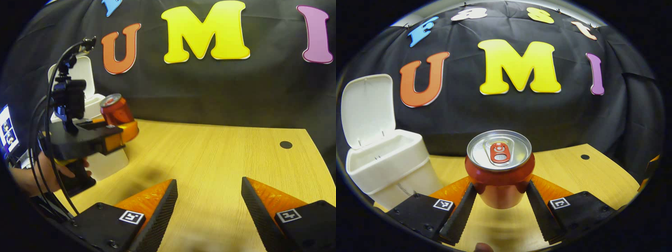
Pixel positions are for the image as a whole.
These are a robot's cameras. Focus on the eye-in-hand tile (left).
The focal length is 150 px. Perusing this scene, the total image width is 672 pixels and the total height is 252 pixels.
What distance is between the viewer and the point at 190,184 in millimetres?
394

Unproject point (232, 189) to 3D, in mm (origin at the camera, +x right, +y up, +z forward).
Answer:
(166, -206, 338)

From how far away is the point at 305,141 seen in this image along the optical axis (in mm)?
391

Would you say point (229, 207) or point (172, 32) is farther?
point (172, 32)

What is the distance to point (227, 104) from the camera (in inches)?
22.02

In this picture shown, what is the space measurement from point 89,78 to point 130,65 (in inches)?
9.25

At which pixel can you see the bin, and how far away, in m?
(94, 106), 0.400 m

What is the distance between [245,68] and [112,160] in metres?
0.61

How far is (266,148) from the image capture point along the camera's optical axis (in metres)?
0.45

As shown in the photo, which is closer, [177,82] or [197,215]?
[197,215]

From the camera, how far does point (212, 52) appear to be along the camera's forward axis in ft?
1.49

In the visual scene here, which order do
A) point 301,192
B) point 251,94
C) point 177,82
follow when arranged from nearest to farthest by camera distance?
1. point 301,192
2. point 251,94
3. point 177,82

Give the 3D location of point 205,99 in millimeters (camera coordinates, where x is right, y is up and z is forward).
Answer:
(157, 126, 591)

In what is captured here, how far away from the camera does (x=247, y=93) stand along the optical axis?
0.48 meters

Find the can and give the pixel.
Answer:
[116,109]

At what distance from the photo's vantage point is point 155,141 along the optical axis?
0.65m

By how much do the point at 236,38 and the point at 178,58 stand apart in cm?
24.8

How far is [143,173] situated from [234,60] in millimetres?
558

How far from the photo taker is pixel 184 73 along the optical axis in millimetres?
554
